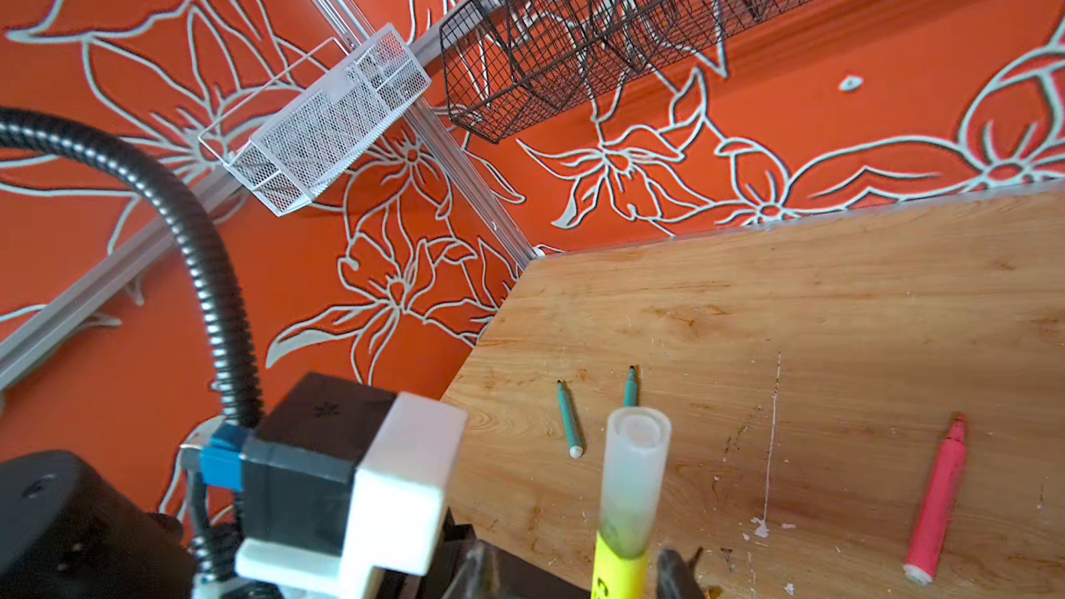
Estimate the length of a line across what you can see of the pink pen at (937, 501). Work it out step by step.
Actual size ≈ 12.1 cm
Edges: (916, 582), (960, 414)
Size in the image = sqrt((960 - 916)^2 + (582 - 414)^2) = 174 px
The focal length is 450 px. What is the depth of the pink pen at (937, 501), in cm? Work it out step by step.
Depth = focal length * actual size / size in the image = 450 * 12.1 / 174 = 31.3 cm
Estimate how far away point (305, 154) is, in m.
0.528
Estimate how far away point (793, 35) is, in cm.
45.9
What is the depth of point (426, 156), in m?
0.820
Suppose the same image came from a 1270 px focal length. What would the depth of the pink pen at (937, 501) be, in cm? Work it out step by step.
Depth = focal length * actual size / size in the image = 1270 * 12.1 / 174 = 88.3 cm
